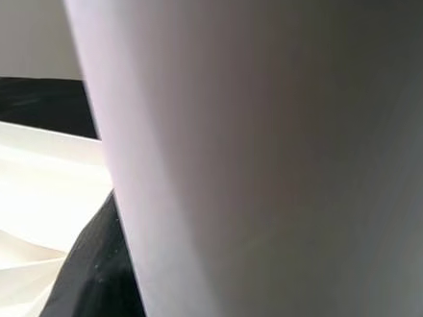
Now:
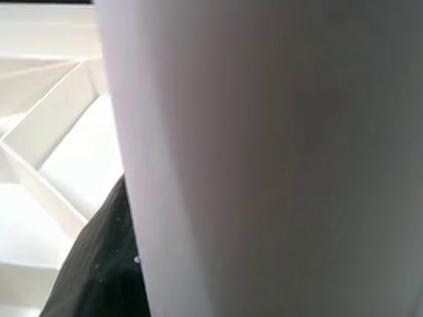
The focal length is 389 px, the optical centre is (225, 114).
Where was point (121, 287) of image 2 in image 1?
on the gripper
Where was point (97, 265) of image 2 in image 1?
on the gripper
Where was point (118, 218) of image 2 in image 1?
on the gripper
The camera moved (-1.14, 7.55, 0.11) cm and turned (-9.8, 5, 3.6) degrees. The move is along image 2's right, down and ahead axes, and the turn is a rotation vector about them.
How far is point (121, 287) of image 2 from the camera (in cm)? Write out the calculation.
Match in image 1: it moves with the camera, so can't triangulate
Estimated depth ≈ 5.8 cm
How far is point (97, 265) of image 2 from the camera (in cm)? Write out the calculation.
Match in image 1: it moves with the camera, so can't triangulate
Estimated depth ≈ 5.9 cm
